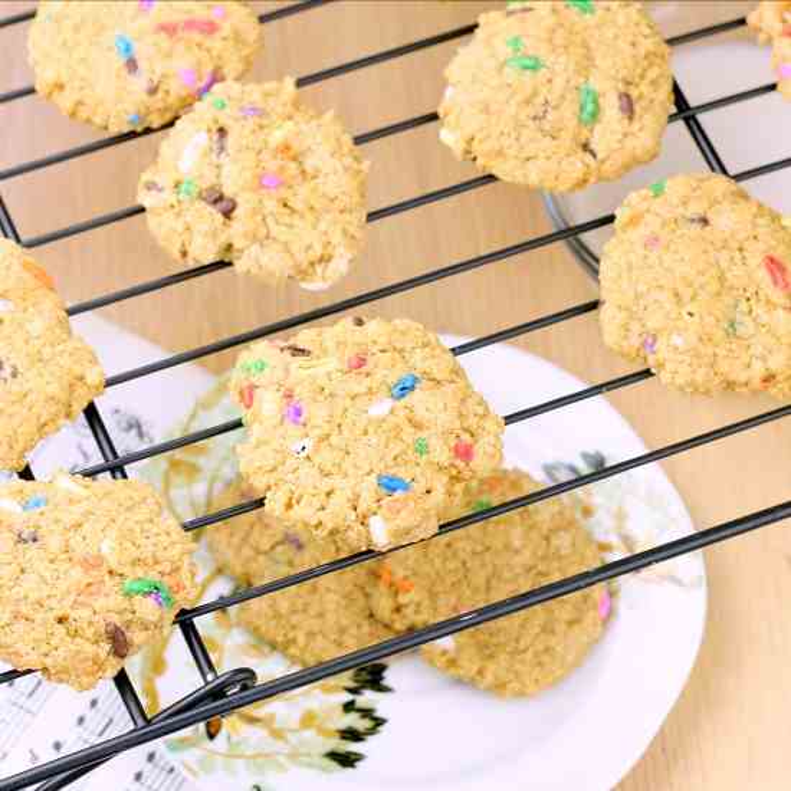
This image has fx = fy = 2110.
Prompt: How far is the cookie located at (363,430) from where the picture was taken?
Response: 0.468m.

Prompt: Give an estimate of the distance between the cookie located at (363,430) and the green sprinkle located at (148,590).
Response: 0.059m.

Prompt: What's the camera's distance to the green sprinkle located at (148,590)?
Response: 0.450m.

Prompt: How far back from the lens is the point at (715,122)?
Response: 0.595m.

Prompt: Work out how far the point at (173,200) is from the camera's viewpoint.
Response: 0.499m.

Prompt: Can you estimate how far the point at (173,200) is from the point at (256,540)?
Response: 0.095m.

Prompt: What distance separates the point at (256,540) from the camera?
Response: 0.542m.

